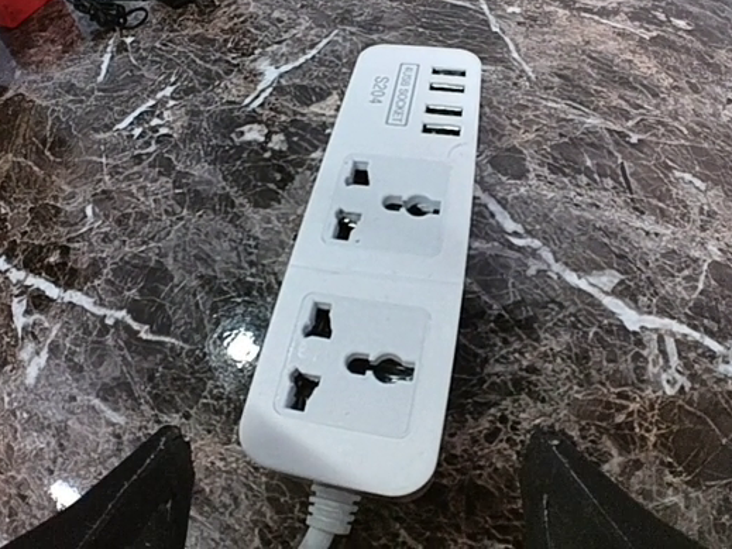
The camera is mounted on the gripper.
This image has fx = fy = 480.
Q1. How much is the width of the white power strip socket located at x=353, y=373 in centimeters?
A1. 4.8 centimeters

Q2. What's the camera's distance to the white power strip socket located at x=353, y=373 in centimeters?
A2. 11.4 centimeters

